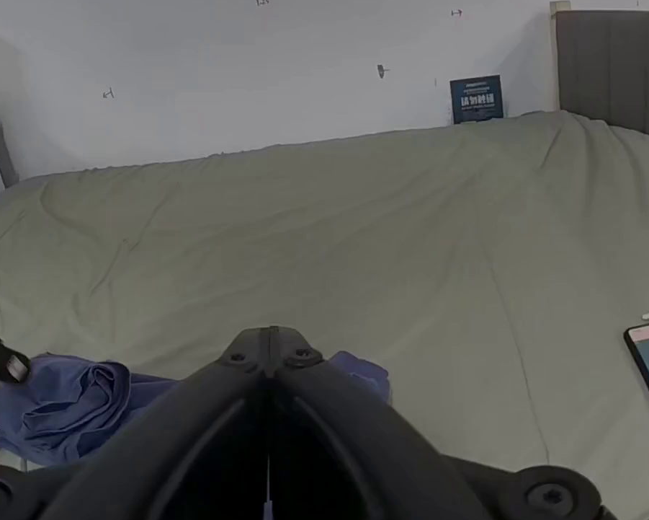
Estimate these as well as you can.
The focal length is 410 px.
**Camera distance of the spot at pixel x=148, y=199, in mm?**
~962 millimeters

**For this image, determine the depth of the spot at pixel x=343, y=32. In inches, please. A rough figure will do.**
~45 inches

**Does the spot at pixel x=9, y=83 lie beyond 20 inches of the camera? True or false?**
true

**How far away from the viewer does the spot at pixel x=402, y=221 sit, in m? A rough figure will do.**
~0.69 meters

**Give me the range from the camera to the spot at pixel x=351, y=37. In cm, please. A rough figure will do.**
~115 centimeters

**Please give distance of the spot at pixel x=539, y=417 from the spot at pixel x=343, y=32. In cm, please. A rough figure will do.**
~118 centimeters

